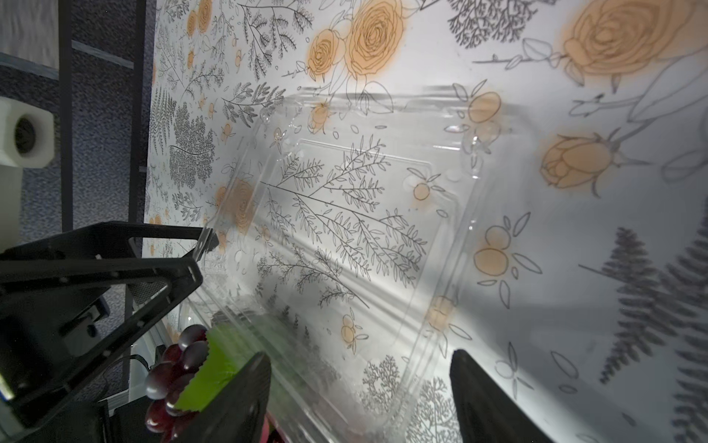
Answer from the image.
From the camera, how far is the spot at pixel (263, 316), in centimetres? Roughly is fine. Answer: 22 cm
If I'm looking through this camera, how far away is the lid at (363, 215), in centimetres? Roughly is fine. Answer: 15 cm
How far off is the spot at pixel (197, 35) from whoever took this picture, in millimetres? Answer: 297 mm
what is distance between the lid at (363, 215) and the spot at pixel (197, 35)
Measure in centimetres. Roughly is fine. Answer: 32 cm
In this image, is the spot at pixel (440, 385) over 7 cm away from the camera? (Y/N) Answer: Y
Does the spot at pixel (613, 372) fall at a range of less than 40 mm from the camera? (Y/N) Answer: N
